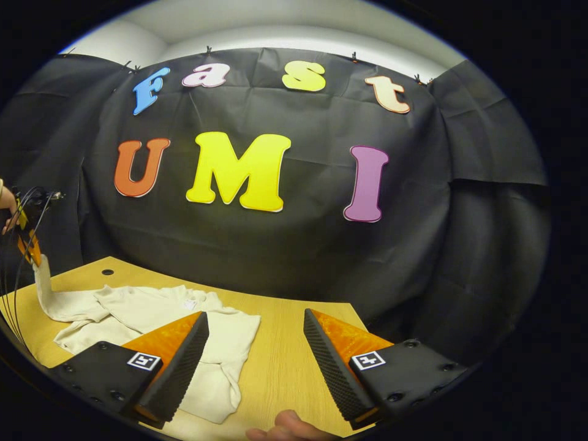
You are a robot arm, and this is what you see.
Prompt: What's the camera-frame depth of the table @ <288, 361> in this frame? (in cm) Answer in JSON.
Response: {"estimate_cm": 34.4}

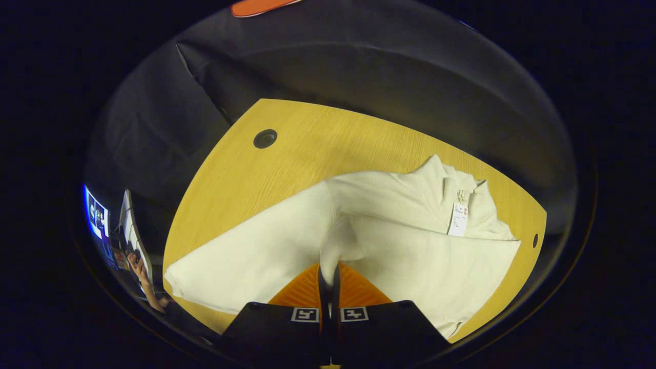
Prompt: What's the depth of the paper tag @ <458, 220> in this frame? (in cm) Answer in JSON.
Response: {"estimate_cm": 20.7}

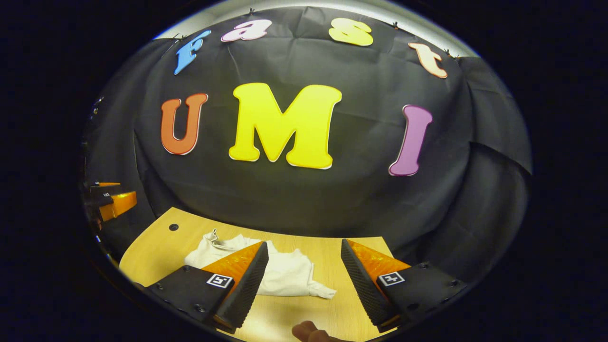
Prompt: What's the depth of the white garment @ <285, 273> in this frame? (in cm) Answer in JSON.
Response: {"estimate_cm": 41.2}

